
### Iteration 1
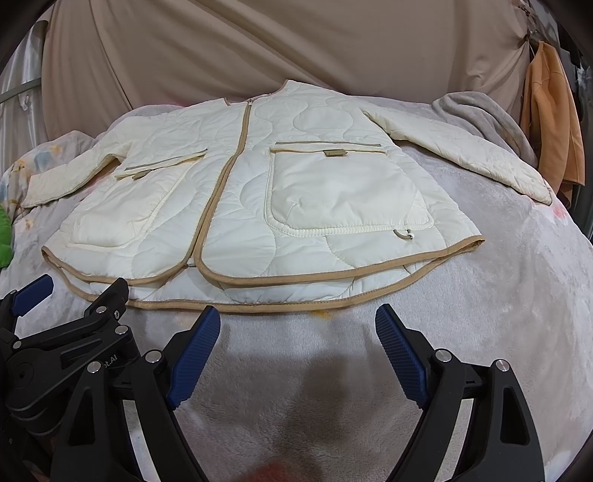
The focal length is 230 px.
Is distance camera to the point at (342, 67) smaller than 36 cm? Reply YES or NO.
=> NO
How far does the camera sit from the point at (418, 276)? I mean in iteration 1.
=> 23.3 cm
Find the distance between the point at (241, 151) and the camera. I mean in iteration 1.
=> 48.3 cm

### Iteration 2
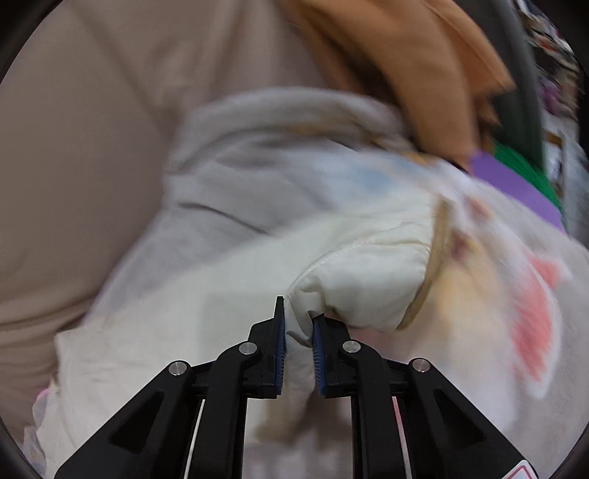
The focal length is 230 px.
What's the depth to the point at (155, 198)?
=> 29.6 cm
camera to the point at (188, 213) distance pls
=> 23.3 cm
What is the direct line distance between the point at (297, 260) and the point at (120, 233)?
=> 29.4 cm
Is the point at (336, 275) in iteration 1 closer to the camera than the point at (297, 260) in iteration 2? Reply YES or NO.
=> NO
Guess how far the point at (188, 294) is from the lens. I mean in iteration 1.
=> 21.9 cm

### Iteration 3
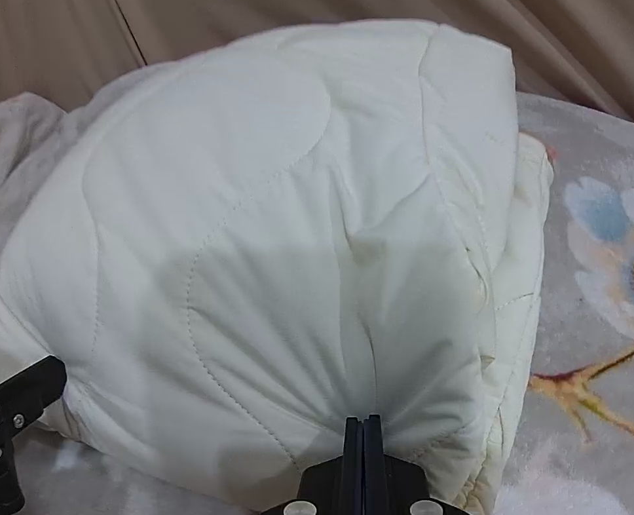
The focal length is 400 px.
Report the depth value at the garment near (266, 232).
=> 12.1 cm
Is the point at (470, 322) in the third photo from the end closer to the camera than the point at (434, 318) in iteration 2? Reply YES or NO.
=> NO
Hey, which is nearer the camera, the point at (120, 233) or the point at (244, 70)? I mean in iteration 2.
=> The point at (244, 70)
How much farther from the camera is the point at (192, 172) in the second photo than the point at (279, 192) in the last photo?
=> 9.0 cm
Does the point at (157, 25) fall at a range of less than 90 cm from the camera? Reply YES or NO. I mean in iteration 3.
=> YES
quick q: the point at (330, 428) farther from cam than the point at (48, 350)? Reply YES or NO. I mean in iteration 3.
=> NO
